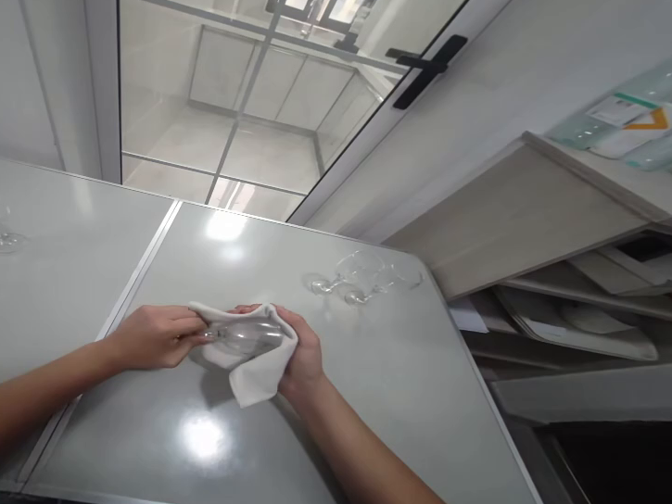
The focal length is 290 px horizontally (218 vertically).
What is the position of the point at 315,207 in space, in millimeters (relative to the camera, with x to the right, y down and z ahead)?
(-74, -210, 1082)

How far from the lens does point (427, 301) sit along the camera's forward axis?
0.673m

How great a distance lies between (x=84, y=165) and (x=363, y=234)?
36.42 inches

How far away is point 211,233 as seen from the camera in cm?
315.6

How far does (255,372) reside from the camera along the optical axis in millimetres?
308

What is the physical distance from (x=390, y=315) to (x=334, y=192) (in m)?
0.603

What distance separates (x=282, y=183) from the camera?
205.1 cm

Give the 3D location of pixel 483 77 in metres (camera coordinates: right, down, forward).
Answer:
(0.272, -0.469, 0.738)

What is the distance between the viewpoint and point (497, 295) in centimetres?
105.5

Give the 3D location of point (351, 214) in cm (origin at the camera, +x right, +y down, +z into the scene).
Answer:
(3.9, -15.0, 95.1)

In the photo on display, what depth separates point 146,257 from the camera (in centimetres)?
42.6

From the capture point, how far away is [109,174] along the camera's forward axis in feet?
2.615

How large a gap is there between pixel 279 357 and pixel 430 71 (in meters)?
0.853

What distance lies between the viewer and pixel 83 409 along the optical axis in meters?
0.247

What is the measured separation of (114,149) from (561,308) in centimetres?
150.8

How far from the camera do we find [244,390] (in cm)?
29.5
